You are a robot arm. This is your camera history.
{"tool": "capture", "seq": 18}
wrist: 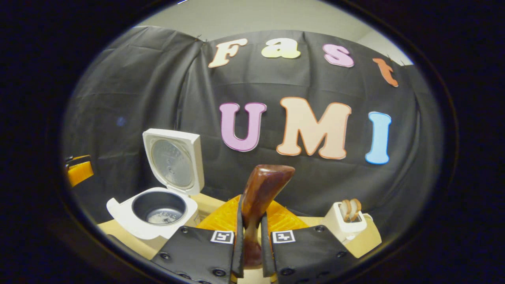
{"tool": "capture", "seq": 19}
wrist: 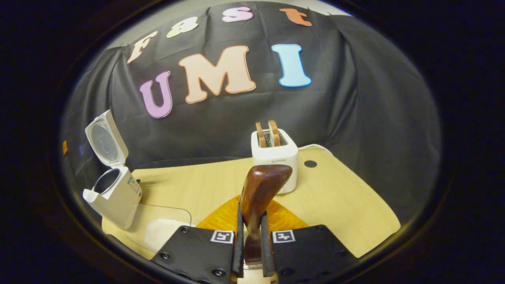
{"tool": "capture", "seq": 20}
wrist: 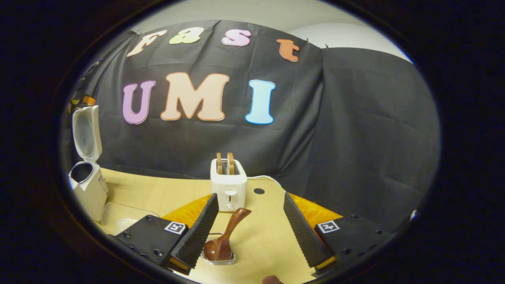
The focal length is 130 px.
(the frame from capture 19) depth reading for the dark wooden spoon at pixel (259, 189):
7.9 centimetres
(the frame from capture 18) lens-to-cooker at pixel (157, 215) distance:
25.7 centimetres
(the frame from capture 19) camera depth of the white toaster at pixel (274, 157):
30.9 centimetres
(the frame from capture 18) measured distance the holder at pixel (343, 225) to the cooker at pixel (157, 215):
60.1 centimetres
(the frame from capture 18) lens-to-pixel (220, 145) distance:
73.5 centimetres
